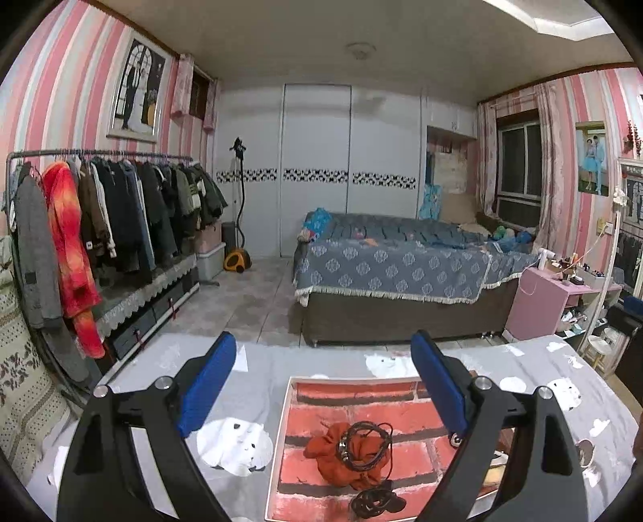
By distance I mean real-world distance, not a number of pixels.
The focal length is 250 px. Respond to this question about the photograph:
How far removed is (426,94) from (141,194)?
3.706 meters

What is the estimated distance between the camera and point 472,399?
0.062 m

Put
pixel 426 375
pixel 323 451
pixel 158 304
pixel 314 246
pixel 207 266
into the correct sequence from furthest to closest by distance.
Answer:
pixel 207 266 > pixel 158 304 > pixel 314 246 > pixel 323 451 > pixel 426 375

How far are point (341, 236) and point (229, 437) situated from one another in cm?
238.0

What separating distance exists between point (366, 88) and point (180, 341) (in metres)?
3.642

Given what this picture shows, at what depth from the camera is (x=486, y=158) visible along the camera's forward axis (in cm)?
261.9

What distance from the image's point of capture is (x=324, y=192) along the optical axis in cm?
329.1

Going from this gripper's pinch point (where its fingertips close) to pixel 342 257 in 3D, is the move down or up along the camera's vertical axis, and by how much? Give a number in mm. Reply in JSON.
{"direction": "up", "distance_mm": 70}

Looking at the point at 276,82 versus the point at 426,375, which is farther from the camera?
the point at 276,82

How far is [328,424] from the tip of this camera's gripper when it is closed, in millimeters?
266

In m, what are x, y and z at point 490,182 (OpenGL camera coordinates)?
(2.282, 1.108, -2.662)

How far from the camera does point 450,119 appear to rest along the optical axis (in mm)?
2858

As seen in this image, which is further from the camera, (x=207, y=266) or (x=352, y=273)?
(x=207, y=266)

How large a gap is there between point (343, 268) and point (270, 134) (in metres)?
2.553

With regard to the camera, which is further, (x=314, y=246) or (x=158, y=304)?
(x=158, y=304)

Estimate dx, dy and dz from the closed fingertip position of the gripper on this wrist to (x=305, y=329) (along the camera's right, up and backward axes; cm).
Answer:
(-11.7, -42.8, -155.9)

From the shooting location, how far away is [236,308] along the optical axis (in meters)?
2.131

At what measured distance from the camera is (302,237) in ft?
7.876

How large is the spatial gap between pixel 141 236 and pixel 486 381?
172.2cm

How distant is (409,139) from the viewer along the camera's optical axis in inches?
118.69

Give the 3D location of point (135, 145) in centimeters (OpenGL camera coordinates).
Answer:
(-165.7, 105.5, -154.3)

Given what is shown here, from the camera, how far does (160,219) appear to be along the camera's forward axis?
4.685 feet

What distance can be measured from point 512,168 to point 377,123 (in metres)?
2.008

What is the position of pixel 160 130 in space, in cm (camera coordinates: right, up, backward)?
(-165.3, 136.6, -186.9)

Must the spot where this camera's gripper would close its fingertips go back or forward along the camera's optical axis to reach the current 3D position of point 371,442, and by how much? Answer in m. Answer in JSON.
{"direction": "forward", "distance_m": 0.106}

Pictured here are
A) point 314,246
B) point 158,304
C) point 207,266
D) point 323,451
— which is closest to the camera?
point 323,451

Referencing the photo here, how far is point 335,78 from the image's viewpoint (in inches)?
108.38
